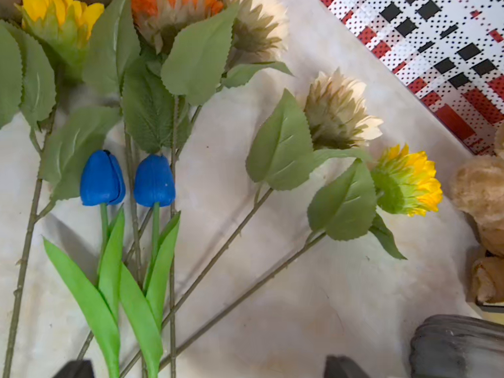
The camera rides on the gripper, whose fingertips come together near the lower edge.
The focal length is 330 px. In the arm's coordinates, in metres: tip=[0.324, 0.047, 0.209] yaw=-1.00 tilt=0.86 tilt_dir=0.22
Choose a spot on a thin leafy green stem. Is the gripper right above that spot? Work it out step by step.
Thin leafy green stem: pixel (267, 278)
Where the gripper would land: (119, 332)
Offset right in the picture ≈ 0.139 m
Offset up in the picture ≈ 0.041 m
Picture right, in the arm's axes = (cos(yaw), sin(yaw)) = (cos(-1.00), sin(-1.00)) = (0.540, -0.841)
Picture up, in the arm's axes = (-sin(yaw), cos(yaw)) = (0.841, 0.540)
Move = offset right × picture right + offset up × picture up = 0.139 × (0.540, -0.841) + 0.041 × (0.841, 0.540) = (0.110, -0.095) m
New position = tip + move = (0.324, 0.047) + (0.110, -0.095) = (0.434, -0.048) m
Distance to move = √(0.110² + (-0.095)²) = 0.145 m
Lined up (within 0.02 m)? 0.145 ≥ 0.02, so no
